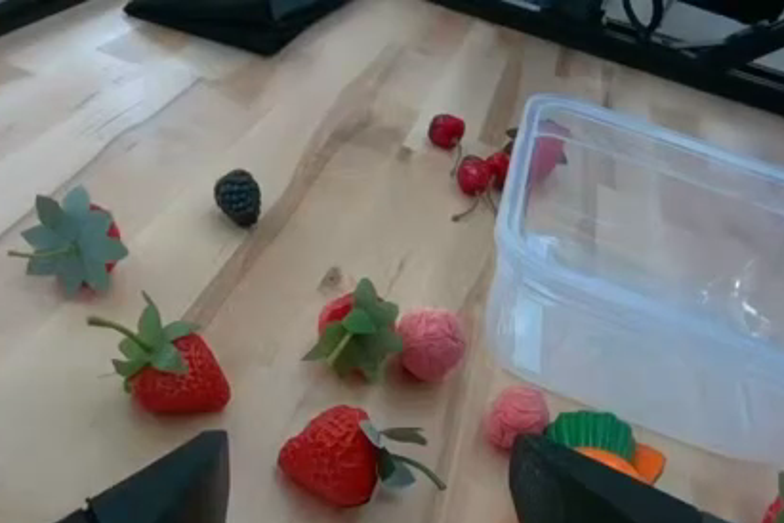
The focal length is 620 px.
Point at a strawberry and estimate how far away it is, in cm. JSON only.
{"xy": [334, 459], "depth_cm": 19.6}
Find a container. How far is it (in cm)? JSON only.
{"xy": [643, 333], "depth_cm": 21.6}
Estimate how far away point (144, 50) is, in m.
0.43
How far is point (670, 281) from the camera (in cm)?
34.6
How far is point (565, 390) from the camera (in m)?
0.25
